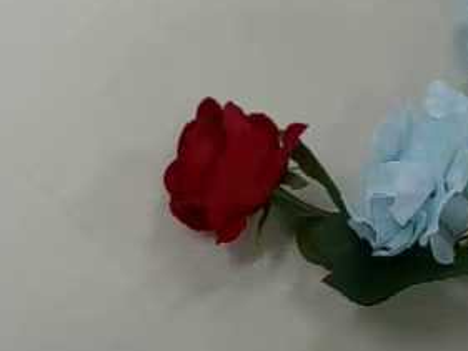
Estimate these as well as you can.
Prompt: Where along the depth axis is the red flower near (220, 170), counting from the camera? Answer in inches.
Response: 14.5 inches from the camera.

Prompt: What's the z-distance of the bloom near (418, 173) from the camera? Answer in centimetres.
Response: Looks like 34.2 centimetres.

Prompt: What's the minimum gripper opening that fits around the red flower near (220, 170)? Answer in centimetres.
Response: It's about 6.4 centimetres across.

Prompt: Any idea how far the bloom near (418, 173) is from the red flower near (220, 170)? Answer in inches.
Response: Somewhere around 4.2 inches.

